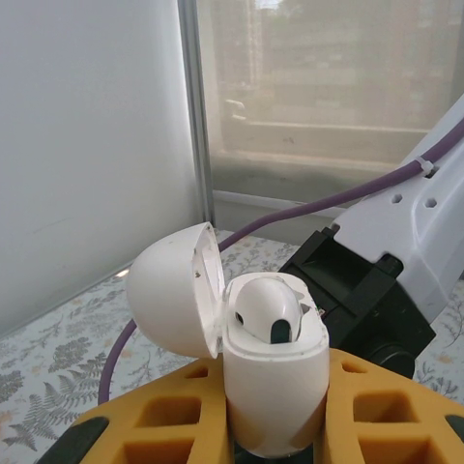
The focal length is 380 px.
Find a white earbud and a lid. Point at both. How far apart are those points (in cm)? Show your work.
White earbud: pixel (266, 306), depth ≈ 6.8 cm
Lid: pixel (176, 279), depth ≈ 7.0 cm
Offset across the image ≈ 1.7 cm
Depth offset = 7.0 − 6.8 = 0.2 cm
Distance = √(offset across the image² + depth offset²) = √(1.7² + 0.2²) = 1.7 cm
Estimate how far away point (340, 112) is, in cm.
83.4
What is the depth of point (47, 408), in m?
0.473
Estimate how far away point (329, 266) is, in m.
0.214
